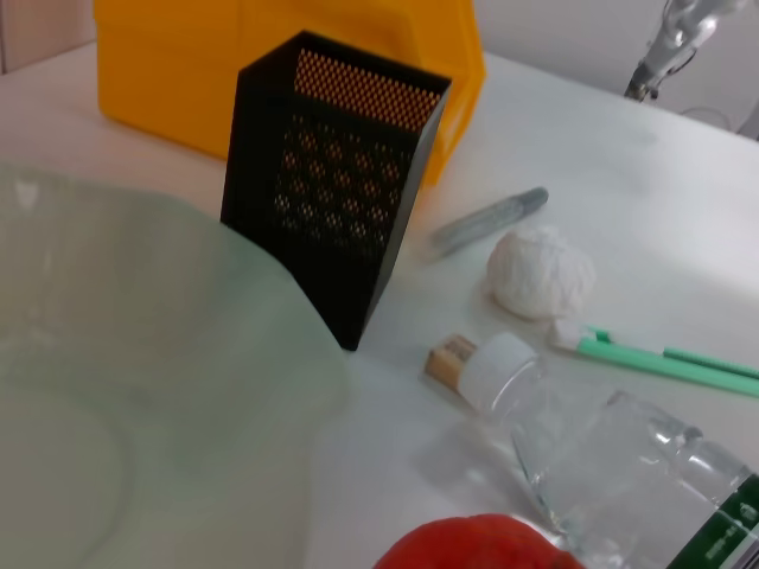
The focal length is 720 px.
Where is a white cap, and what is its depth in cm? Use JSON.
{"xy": [486, 376], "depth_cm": 27.1}
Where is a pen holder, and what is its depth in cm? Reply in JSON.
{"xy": [336, 121], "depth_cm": 26.6}
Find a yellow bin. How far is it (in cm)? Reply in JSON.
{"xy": [172, 56], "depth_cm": 40.1}
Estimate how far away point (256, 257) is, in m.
0.275
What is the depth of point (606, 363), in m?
0.352
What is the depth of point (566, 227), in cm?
46.0
